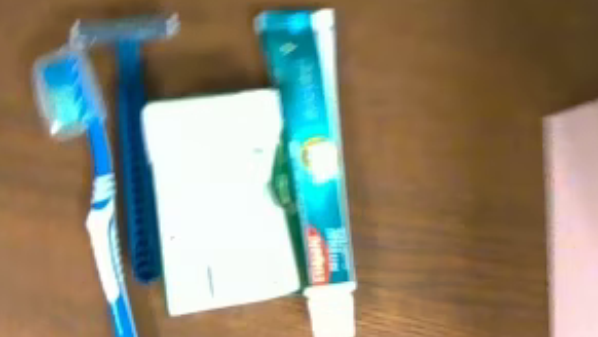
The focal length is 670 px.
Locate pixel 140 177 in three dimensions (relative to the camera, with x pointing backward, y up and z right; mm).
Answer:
(-299, -3, -70)

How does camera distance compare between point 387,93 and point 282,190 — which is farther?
point 387,93

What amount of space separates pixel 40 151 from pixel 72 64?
42 millimetres

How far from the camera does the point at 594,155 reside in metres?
0.289

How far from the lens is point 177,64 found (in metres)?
0.314

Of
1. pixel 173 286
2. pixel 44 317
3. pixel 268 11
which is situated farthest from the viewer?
pixel 268 11

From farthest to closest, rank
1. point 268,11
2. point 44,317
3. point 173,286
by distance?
point 268,11 → point 44,317 → point 173,286

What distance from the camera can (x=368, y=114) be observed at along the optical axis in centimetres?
32.3

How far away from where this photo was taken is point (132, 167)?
29.9cm

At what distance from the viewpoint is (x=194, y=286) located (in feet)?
0.905

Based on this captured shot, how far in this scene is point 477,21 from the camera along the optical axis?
0.334 meters

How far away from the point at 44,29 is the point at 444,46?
0.636 feet

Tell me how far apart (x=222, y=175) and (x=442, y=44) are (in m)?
0.133

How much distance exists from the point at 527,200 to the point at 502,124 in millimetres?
39

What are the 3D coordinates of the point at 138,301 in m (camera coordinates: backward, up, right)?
(-0.302, -0.057, -0.070)

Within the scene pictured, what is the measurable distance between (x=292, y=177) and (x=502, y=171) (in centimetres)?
10.7

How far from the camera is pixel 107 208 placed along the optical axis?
29.5cm

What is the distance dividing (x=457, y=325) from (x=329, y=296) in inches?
2.61

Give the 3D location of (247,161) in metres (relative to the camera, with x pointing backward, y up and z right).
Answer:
(-0.283, 0.004, -0.021)

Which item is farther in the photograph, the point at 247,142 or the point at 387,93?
the point at 387,93

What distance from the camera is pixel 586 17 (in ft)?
1.120

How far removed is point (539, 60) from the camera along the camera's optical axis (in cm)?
33.6
